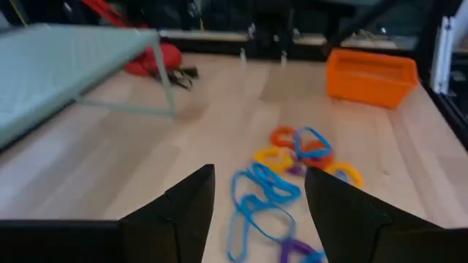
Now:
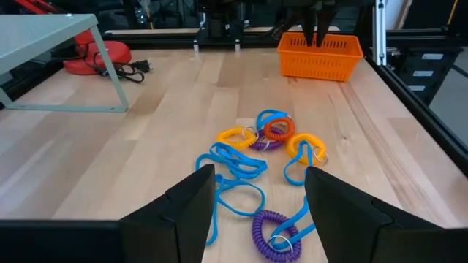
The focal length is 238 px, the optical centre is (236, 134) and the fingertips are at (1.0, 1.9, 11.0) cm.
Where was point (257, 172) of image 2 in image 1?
[289, 197]
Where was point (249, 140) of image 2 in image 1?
[286, 163]
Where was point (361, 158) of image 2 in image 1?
[401, 199]
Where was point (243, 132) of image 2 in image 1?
[281, 154]
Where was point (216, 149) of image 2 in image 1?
[253, 168]
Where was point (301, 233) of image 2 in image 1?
out of view
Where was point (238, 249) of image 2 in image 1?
out of view
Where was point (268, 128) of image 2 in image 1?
[306, 153]
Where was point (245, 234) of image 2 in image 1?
[272, 259]
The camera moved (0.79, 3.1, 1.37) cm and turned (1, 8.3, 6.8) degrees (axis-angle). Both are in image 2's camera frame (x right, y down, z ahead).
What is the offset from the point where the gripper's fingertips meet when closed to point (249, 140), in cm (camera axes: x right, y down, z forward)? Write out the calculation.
Same point in image 1: (286, 163)
Lens distortion: small
Without the rotation = (286, 163) rotated by (-1, -8.3, -6.8) degrees = (254, 163)
Disparity in y = 163 - 140 = 23 px
Pixels from centre = 163 - 134 = 29 px
Depth = (focal length * move down - pixels from centre * move ahead) / disparity = (238 * 3.1 - 29 * 1.37) / 23 = (737.8 - 39.73) / 23 = 698.07 / 23 = 30.4 cm
Right of the camera = (x - centre x) * depth / focal length = (249 - 236) * 30.4 / 238 = 1.7 cm
Down from the camera = (y - centre y) * depth / focal length = (140 - 134) * 30.4 / 238 = 0.8 cm
Offset = (right, down, depth) - fingertips = (1.7, 0.8, 30.4) - (1.0, 1.9, 11.0) = (0.7, -1.1, 19.4) cm
Would the fingertips close on that exact spot? no
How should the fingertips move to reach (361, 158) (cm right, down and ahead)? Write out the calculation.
Same point in image 1: (401, 199)
Lens distortion: small
Without the rotation = (401, 199) rotated by (-1, -8.3, -6.8) degrees = (361, 181)
Disparity in y = 181 - 158 = 23 px
Pixels from centre = 181 - 134 = 47 px
Depth = (focal length * move down - pixels from centre * move ahead) / disparity = (238 * 3.1 - 47 * 1.37) / 23 = (737.8 - 64.39) / 23 = 673.41 / 23 = 29.3 cm
Right of the camera: about 15.6 cm
Down from the camera: about 3.1 cm
Offset = (right, down, depth) - fingertips = (15.6, 3.1, 29.3) - (1.0, 1.9, 11.0) = (14.6, 1.2, 18.3) cm
Would the fingertips close on that exact spot? no
